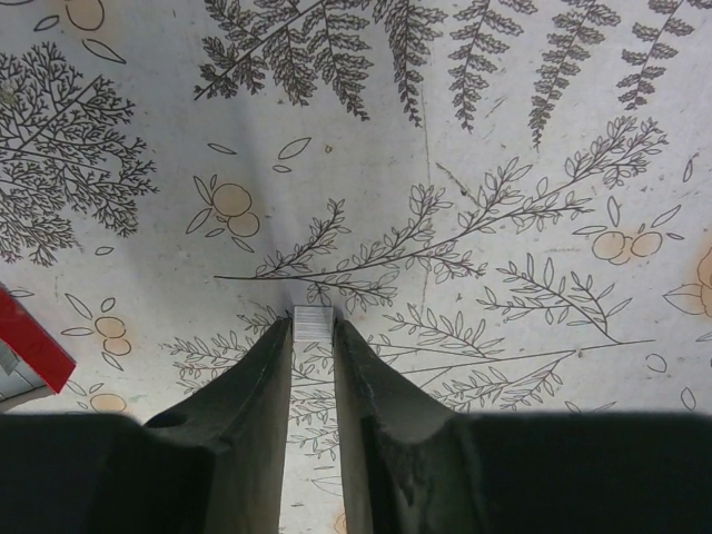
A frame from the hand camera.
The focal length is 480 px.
Estimate the distance that separates the spot at pixel [197, 337] and the spot at pixel [77, 67]. In centimeters, please.
Answer: 8.3cm
depth from camera for the spot at pixel [546, 195]
In centimeters, please.
Answer: 13.1cm
How far does the camera sit from the spot at pixel [436, 195] in centimeters?
Answer: 12.9cm
So which is further, the spot at pixel [77, 67] or the spot at pixel [197, 337]?
Answer: the spot at pixel [197, 337]
